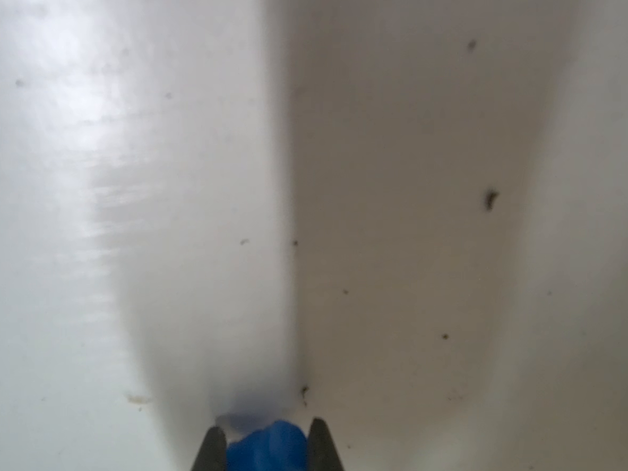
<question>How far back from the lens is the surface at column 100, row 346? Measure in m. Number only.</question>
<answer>0.074</answer>
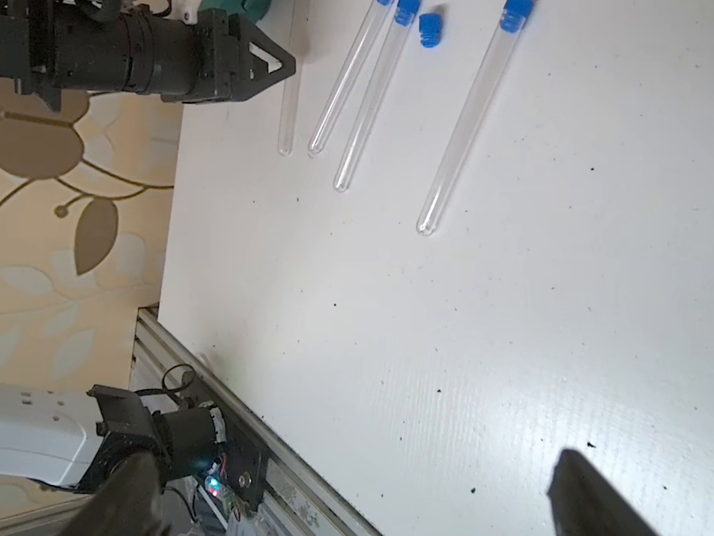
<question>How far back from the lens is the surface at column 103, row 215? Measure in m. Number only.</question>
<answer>0.753</answer>
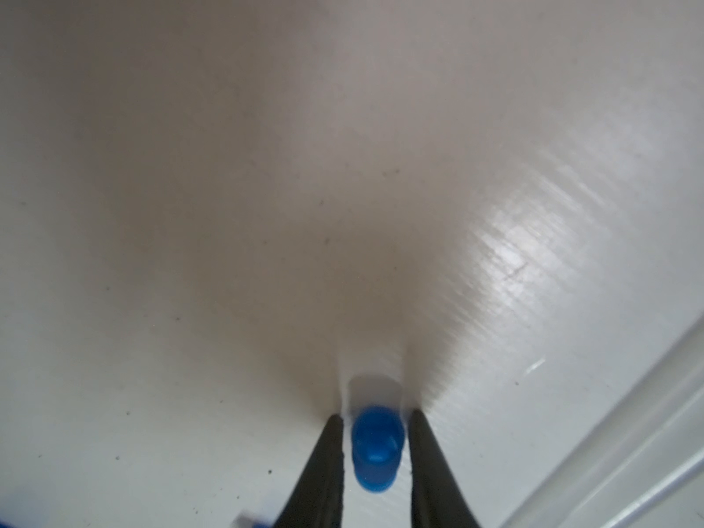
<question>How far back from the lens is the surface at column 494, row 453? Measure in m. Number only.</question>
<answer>0.100</answer>
